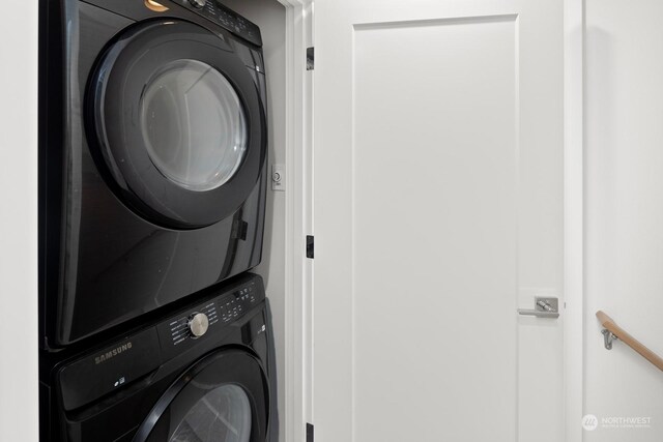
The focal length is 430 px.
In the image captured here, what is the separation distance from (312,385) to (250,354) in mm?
476

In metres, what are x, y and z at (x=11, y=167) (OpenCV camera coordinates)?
(-0.36, -0.06, 0.48)

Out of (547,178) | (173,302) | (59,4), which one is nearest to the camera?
(59,4)

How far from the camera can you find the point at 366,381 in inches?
60.9

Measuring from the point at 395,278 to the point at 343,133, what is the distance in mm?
552

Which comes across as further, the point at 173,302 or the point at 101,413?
the point at 173,302

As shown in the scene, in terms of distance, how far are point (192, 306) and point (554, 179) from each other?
118 centimetres

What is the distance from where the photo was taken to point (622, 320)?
1.47m

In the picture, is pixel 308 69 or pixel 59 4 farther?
pixel 308 69

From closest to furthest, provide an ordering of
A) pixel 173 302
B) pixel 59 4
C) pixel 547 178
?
pixel 59 4, pixel 173 302, pixel 547 178

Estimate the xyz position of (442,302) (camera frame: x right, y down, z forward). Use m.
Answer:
(0.39, 0.28, 1.48)

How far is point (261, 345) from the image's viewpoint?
129 centimetres

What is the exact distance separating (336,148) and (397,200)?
0.29 meters

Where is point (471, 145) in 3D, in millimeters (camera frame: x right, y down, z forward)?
(472, -254, 1433)

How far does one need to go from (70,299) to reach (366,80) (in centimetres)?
115

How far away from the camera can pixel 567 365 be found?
1472 millimetres

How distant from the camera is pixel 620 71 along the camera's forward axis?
143 centimetres

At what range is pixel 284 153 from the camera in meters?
1.54

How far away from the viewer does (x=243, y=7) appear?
155 cm

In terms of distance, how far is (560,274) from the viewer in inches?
55.1

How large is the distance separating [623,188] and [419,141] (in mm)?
710

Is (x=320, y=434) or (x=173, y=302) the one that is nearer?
(x=173, y=302)

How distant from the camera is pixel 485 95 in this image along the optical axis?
1.42 m
